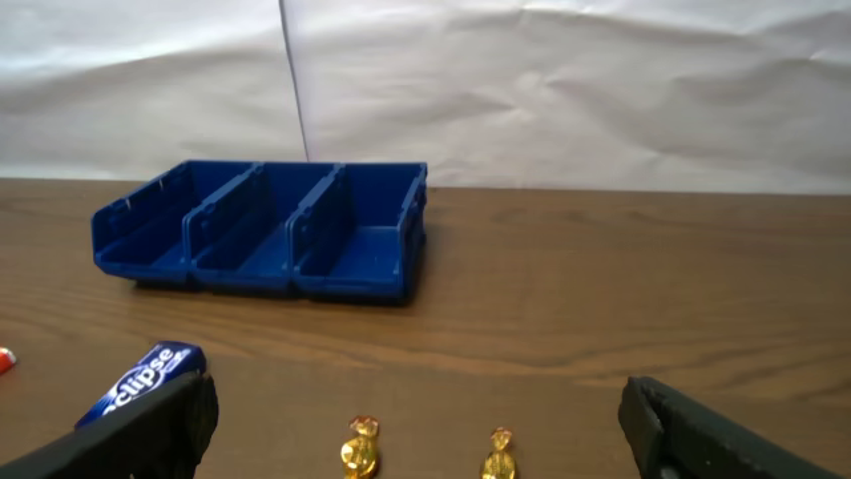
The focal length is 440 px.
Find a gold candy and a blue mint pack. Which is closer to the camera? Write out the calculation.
Gold candy: pixel (359, 453), depth ~ 25.9 cm
Blue mint pack: pixel (176, 358), depth ~ 31.4 cm
Depths: 25.9 < 31.4
Closer to the camera: gold candy
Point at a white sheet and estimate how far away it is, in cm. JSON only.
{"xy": [146, 81], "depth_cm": 60.4}
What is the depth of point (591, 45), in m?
0.493
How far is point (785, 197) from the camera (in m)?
0.540
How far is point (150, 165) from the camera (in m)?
0.673
